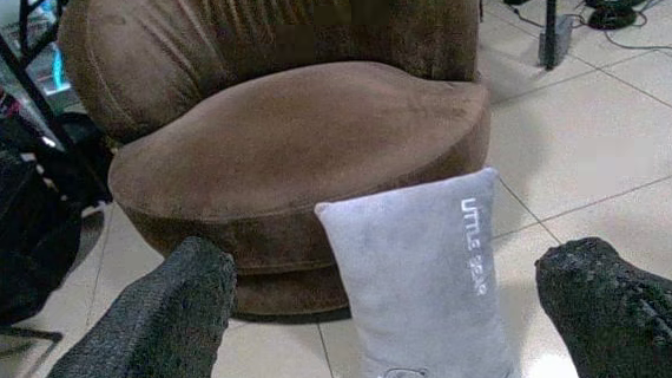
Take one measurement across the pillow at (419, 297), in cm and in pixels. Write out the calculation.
Actual span ≈ 23.4 cm
Opposite edges: (352, 312), (496, 281)
Span in the image = √((496 − 352)² + (312 − 281)²) = 147 px
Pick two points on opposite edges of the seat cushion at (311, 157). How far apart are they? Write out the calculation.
Actual span ≈ 64.7 cm
Opposite edges: (156, 247), (443, 81)
Span in the image = √((443 − 156)² + (247 − 81)²) = 332 px
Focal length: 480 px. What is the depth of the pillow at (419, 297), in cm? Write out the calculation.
Distance = focal length × actual span ÷ span in the image = 480 × 23.4 ÷ 147 = 76.4 cm
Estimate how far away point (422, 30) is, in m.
0.906
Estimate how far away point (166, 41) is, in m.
1.049
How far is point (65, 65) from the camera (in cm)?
95.7
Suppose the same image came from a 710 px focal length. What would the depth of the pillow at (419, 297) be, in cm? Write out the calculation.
Distance = focal length × actual span ÷ span in the image = 710 × 23.4 ÷ 147 = 113.0 cm
